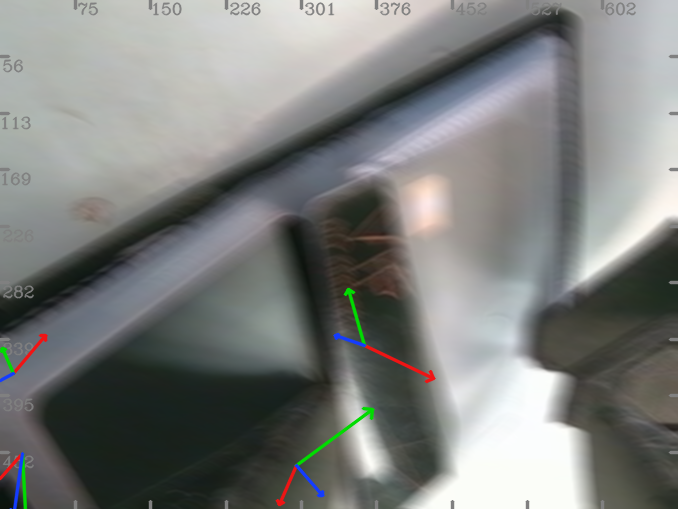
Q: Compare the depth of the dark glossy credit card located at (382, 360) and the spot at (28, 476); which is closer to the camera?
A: spot at (28, 476)
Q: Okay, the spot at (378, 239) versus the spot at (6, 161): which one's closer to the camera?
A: spot at (6, 161)
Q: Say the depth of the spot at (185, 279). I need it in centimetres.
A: 12.4
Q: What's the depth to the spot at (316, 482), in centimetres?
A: 11.9
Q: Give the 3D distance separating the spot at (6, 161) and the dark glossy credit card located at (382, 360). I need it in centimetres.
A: 7.7
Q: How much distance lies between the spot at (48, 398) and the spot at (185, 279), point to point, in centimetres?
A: 2.6
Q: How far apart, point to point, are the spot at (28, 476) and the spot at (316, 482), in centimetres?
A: 4.1
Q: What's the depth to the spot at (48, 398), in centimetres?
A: 11.2
